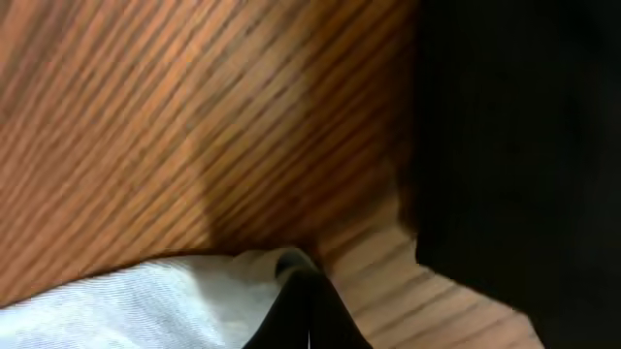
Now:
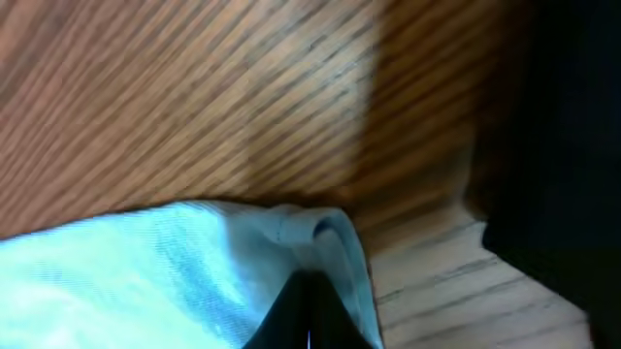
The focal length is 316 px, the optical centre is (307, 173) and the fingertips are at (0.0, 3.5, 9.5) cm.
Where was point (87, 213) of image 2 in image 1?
[59, 280]
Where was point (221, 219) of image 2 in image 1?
[190, 271]
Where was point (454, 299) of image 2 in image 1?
[410, 308]
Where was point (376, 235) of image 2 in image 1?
[331, 263]
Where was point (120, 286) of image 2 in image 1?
[103, 345]
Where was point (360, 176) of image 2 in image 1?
[305, 215]
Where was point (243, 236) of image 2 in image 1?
[213, 283]
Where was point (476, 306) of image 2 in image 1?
[429, 313]
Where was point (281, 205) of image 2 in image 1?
[245, 252]
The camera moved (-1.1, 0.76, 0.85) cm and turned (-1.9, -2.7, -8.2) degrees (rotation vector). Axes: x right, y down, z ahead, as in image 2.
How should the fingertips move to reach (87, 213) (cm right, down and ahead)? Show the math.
In image 1: (59, 280)
Lens distortion: small
Without the rotation = (59, 280) rotated by (1.9, 2.7, 8.2) degrees = (73, 231)
Shift in y = 231 - 213 = 18 px
Pixels from centre = 231 - 173 = 58 px
Depth = (focal length * move down - pixels from centre * move ahead) / shift = (316 * 0.76 - 58 * 0.85) / 18 = (240.16 - 49.3) / 18 = 190.86 / 18 = 10.6 cm
Right of the camera = (x - centre x) * depth / focal length = (87 - 307) * 10.6 / 316 = -7.4 cm
Down from the camera = (y - centre y) * depth / focal length = (213 - 173) * 10.6 / 316 = 1.3 cm
From the fingertips = (right, down, depth) - fingertips = (-7.4, 1.3, 10.6) - (0.0, 3.5, 9.5) = (-7.4, -2.2, 1.1) cm
If I closed now, would that point be between the fingertips? no
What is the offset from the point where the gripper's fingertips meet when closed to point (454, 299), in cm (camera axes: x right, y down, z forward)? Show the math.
In image 1: (410, 308)
Lens distortion: small
Without the rotation = (410, 308) rotated by (1.9, 2.7, 8.2) degrees = (405, 312)
Shift in x = 405 - 454 = -49 px
Pixels from centre = 405 - 307 = 98 px
Depth = (focal length * move right - pixels from centre * move ahead) / shift = (316 * (-1.1) - 98 * 0.85) / (-49) = (-347.6 - 83.3) / (-49) = -430.9 / (-49) = 8.8 cm
Right of the camera = (x - centre x) * depth / focal length = (454 - 307) * 8.8 / 316 = 4.1 cm
Down from the camera = (y - centre y) * depth / focal length = (299 - 173) * 8.8 / 316 = 3.5 cm
From the fingertips = (right, down, depth) - fingertips = (4.1, 3.5, 8.8) - (0.0, 3.5, 9.5) = (4.1, 0.0, -0.7) cm
If I closed now, would that point be between the fingertips? maybe
